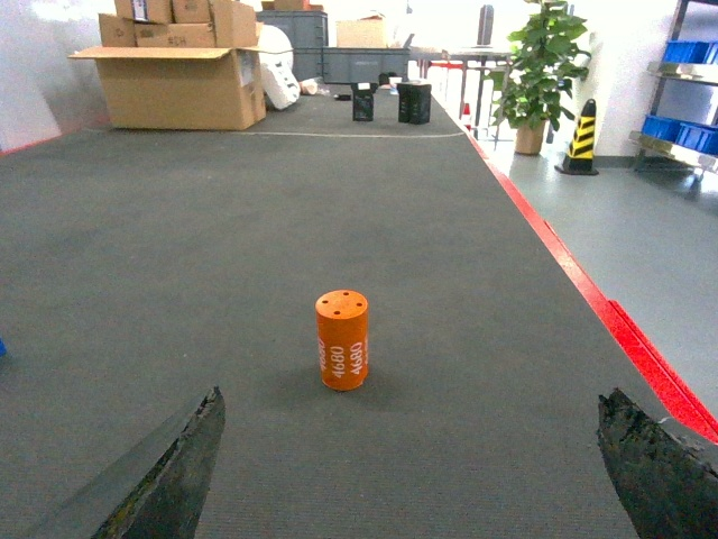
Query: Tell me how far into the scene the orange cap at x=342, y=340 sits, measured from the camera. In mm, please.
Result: The depth of the orange cap at x=342, y=340 is 375 millimetres.
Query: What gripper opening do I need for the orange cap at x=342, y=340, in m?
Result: The width of the orange cap at x=342, y=340 is 0.042 metres.
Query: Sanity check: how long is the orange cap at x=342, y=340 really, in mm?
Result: The estimate for the length of the orange cap at x=342, y=340 is 91 millimetres.
